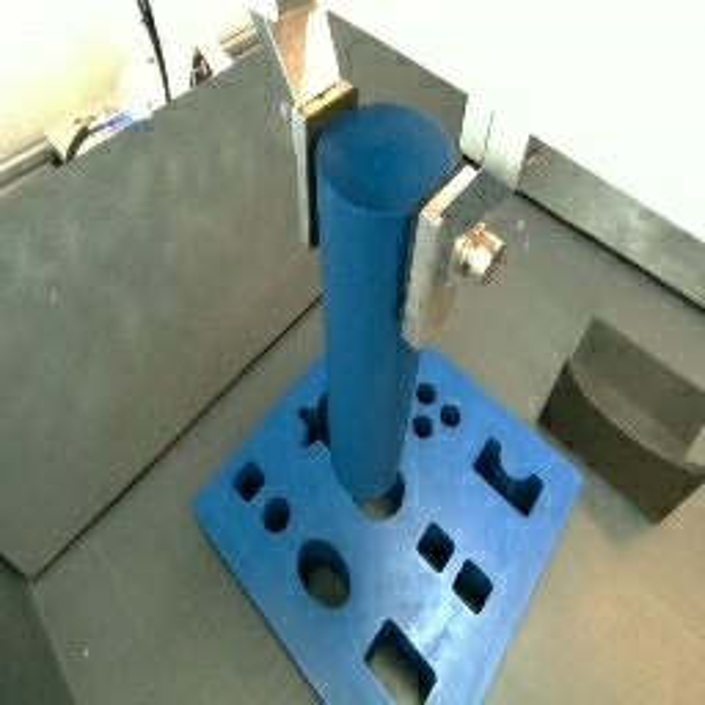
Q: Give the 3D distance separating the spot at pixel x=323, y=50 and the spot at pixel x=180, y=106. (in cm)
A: 34.6
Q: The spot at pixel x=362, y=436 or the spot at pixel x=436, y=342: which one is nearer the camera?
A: spot at pixel x=362, y=436
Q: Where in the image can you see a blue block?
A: x=538, y=541
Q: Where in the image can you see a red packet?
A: red packet not found
